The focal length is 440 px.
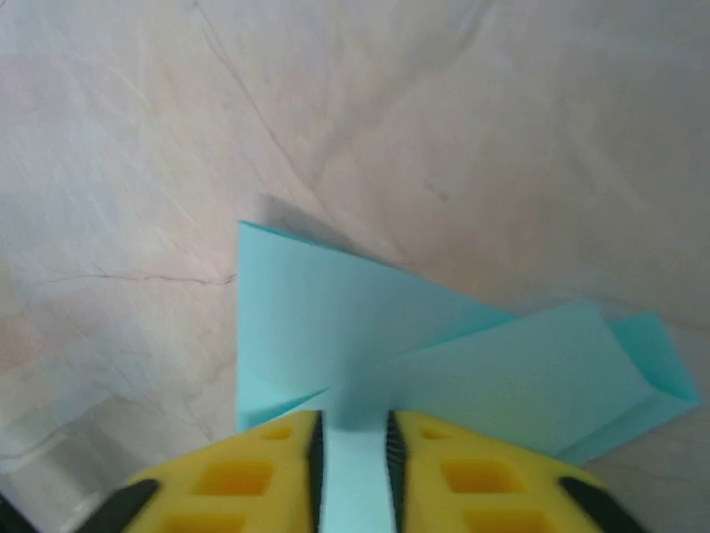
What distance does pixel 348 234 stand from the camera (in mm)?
82

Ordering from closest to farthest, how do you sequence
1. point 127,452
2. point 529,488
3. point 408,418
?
point 529,488, point 408,418, point 127,452

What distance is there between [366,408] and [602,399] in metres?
0.043

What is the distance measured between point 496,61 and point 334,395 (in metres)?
0.069

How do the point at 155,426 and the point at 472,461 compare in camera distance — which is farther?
the point at 155,426

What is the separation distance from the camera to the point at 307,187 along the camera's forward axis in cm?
8.4

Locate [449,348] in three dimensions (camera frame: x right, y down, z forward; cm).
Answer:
(1.7, 1.4, 7.5)

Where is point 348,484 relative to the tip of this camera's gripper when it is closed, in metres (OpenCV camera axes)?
(-0.002, 0.016, 0.009)

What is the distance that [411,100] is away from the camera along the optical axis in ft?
0.221

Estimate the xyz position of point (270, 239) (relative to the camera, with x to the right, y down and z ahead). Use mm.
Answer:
(-17, -6, 91)

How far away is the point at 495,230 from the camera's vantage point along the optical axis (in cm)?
6.7

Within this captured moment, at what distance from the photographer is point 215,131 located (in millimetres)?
92

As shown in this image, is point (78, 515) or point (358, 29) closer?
point (358, 29)

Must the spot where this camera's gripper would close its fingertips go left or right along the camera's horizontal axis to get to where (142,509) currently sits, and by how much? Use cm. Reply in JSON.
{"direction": "left", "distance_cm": 2.9}

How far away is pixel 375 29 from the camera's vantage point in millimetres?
66

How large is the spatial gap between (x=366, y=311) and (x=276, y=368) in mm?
31

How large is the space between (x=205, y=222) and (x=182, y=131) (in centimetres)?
2.1

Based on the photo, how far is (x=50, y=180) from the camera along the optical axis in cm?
13.8

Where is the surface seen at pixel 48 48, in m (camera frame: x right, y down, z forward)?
(-0.080, -0.058, 0.115)

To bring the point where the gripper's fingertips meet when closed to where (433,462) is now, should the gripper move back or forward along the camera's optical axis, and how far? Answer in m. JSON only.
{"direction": "back", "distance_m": 0.025}

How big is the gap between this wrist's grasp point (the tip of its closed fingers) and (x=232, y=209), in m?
0.056

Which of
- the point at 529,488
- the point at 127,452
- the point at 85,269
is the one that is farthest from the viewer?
the point at 127,452

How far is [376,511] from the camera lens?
10.2 centimetres

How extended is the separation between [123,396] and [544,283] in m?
0.160

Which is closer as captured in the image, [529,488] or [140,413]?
[529,488]

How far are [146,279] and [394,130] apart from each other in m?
0.091

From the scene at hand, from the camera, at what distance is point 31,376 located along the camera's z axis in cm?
21.9
